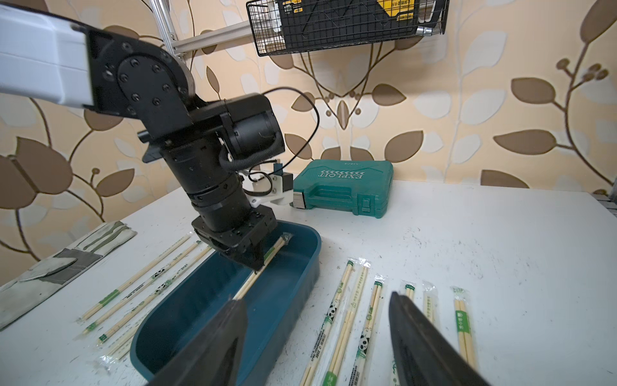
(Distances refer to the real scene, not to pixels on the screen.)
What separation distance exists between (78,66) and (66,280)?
513 mm

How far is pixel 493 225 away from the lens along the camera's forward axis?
0.404 meters

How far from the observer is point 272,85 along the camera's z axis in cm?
69.5

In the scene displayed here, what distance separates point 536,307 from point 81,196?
101.3cm

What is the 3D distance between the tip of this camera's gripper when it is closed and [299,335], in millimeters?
235

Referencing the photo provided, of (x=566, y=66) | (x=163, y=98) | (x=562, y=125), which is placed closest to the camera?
(x=163, y=98)

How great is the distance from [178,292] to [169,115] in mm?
238

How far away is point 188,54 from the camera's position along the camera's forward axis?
0.795 m

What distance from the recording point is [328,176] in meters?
0.562

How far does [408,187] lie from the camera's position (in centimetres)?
56.5

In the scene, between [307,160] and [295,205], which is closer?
[295,205]

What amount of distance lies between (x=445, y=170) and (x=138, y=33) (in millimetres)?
1012

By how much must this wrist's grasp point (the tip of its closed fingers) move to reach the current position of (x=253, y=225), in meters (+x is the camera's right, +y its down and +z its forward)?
(-0.074, -0.009, 0.172)

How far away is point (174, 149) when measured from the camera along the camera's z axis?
0.672ft

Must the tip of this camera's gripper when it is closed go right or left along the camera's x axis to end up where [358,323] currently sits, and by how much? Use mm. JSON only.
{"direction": "right", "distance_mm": 60}

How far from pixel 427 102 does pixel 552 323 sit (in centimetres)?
44.1

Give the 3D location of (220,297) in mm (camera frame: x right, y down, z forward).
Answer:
(-154, 165, 356)

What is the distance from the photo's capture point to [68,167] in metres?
0.585

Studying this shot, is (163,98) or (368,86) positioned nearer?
(163,98)

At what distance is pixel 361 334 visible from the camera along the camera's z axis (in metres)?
0.278

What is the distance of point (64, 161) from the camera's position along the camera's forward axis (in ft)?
1.897

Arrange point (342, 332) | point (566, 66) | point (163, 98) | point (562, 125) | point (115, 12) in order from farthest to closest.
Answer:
point (115, 12) > point (562, 125) > point (566, 66) > point (342, 332) > point (163, 98)

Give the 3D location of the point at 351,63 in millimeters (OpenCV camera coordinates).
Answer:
(101, -307, 567)

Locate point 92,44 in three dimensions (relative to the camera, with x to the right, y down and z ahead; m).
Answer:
(-0.168, -0.102, 0.163)

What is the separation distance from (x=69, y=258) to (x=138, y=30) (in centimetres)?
65.5

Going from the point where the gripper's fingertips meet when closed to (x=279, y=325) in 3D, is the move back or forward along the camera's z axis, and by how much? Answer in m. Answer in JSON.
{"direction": "forward", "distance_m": 0.157}

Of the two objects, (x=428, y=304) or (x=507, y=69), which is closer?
(x=428, y=304)
